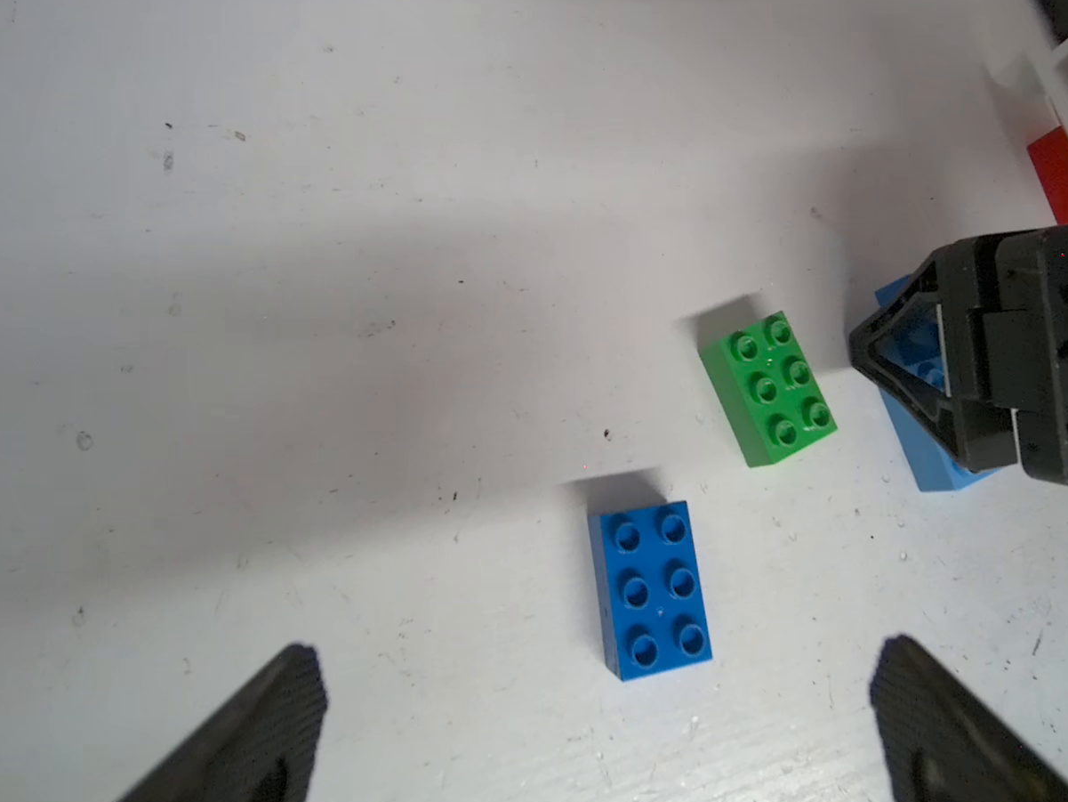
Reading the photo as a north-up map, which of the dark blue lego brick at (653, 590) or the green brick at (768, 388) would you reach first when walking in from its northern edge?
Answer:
The green brick
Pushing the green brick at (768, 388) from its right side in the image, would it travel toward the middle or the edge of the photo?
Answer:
The middle
